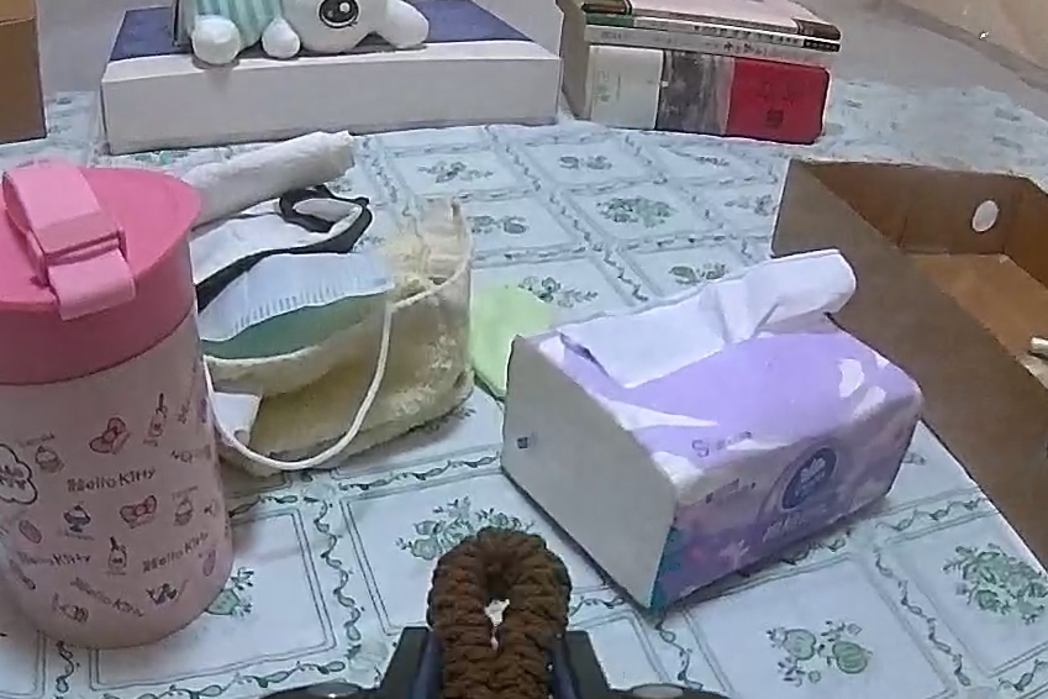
[request] Reading this image like a line of Arabic text, which would you reach first, the pink cup or the tissue pack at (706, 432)?
[reply] the tissue pack
[request] If the wrist camera rolled 180 degrees about its lens axis, on which side of the pink cup would the tissue pack appear, right or left?
[reply] left
[request] Which of the tissue pack or the pink cup would a wiper moving upward from the image's bottom border reach sooner?
[reply] the tissue pack
